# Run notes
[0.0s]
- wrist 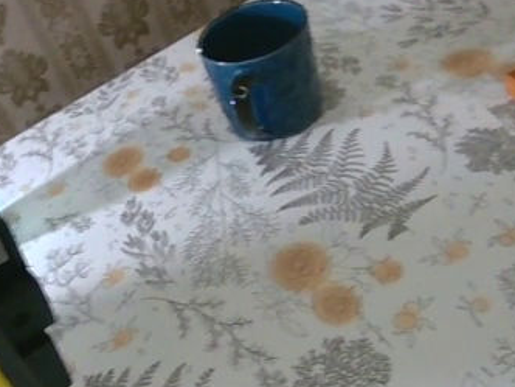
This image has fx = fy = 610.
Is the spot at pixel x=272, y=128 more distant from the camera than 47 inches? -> Nope.
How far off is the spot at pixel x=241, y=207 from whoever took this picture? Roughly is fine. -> 19 inches.
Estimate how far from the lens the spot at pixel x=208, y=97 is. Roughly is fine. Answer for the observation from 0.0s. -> 23 inches.
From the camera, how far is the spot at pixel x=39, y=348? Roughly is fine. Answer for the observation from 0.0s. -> 7 inches.
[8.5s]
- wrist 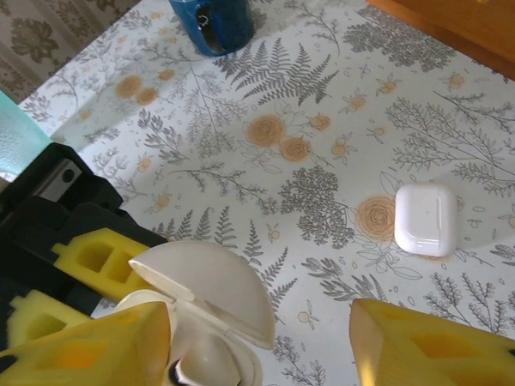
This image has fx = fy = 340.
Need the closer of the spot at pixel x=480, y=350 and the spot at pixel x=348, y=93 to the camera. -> The spot at pixel x=480, y=350.
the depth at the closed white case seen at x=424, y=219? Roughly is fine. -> 10 inches.
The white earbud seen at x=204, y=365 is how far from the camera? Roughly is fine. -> 4 inches.
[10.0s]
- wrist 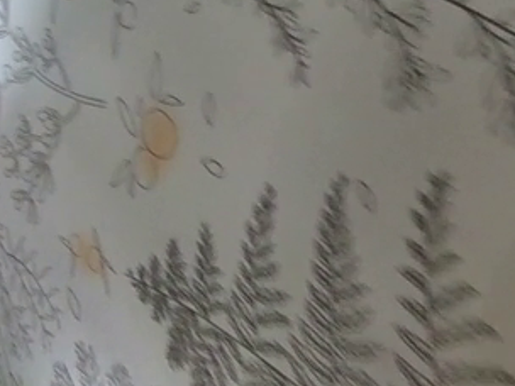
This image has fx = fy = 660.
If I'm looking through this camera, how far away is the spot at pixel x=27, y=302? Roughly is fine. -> 8 inches.
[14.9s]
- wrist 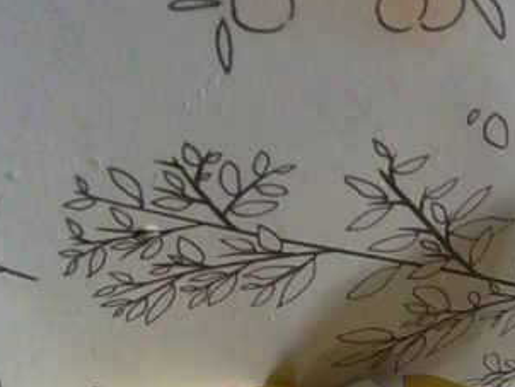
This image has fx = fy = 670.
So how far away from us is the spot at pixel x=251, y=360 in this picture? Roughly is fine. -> 3 inches.
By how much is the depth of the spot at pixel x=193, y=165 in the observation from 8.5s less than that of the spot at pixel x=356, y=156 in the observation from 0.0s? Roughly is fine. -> 5 inches.
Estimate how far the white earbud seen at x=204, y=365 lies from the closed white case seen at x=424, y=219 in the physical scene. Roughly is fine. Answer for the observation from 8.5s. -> 9 inches.
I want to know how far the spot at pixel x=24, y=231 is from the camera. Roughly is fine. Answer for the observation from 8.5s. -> 5 inches.
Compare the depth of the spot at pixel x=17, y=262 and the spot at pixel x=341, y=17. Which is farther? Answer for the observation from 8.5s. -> The spot at pixel x=341, y=17.
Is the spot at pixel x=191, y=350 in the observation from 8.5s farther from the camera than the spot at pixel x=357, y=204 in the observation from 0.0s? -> Nope.
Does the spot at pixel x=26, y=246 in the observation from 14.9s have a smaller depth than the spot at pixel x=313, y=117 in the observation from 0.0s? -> Yep.
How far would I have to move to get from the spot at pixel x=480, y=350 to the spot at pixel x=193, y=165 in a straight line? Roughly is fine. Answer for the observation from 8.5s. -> 13 inches.
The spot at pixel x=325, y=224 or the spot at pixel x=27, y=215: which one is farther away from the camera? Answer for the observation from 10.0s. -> The spot at pixel x=27, y=215.
